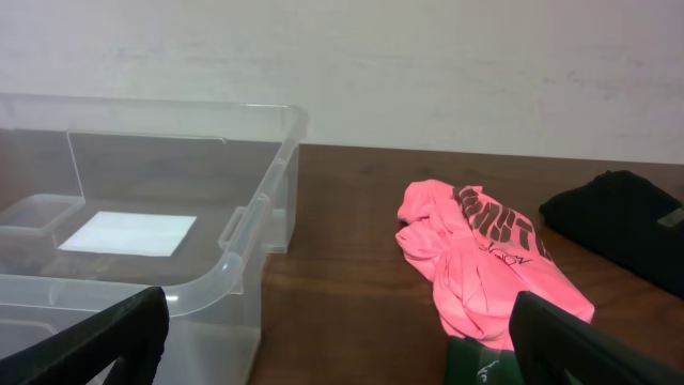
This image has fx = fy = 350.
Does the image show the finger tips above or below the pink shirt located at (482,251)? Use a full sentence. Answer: The finger tips appear below the pink shirt located at (482,251) in the image.
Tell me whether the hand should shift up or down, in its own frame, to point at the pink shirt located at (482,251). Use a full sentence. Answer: For pointing at the pink shirt located at (482,251), the required vertical shift in the gripper frame is down.
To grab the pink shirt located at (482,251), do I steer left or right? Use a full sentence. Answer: With respect to the fingers, the pink shirt located at (482,251) is located on the right.
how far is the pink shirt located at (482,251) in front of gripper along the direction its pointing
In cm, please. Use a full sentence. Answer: The forward distance from the fingertips along the gripper's pointing direction to the pink shirt located at (482,251) is 19.1 cm.
